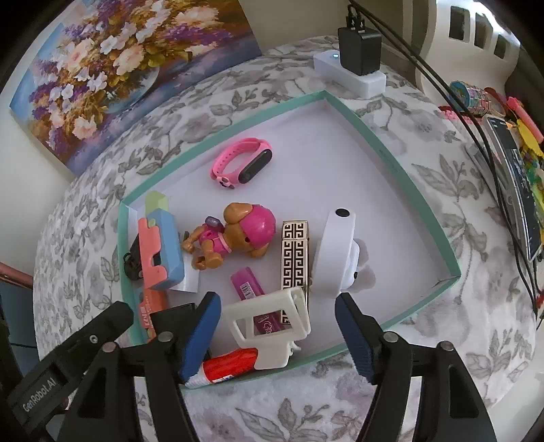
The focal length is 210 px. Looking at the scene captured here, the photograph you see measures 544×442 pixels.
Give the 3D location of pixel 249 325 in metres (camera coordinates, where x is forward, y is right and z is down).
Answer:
(0.134, -0.018, 0.059)

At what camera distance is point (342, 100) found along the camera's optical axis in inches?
8.61

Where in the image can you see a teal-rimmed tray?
[454, 274]

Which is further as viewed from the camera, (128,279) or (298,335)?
(128,279)

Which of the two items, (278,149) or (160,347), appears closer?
(160,347)

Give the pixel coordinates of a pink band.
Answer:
[243, 165]

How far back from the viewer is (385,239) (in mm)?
158

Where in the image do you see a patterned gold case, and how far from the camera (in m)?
[295,252], 0.157 m

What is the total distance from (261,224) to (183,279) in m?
0.083

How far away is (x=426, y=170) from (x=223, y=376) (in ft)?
0.866

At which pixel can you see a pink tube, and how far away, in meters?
[247, 287], 0.164 meters

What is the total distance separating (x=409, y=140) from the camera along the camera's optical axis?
0.181 metres

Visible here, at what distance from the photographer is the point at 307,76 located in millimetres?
247

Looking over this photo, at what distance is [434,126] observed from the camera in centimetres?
17.8

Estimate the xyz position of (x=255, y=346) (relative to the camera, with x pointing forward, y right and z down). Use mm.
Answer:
(128, -14, 73)

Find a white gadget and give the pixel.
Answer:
[335, 252]

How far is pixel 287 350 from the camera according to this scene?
0.119 m

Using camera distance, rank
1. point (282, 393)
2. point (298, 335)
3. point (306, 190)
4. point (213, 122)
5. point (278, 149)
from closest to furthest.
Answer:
point (298, 335), point (282, 393), point (306, 190), point (278, 149), point (213, 122)

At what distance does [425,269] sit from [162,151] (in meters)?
0.366

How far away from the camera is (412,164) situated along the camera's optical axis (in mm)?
172

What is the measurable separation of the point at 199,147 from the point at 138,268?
148 mm

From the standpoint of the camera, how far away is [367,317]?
0.270 ft

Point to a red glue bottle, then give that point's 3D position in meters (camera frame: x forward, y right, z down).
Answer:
(228,369), at (0.130, -0.035, 0.096)
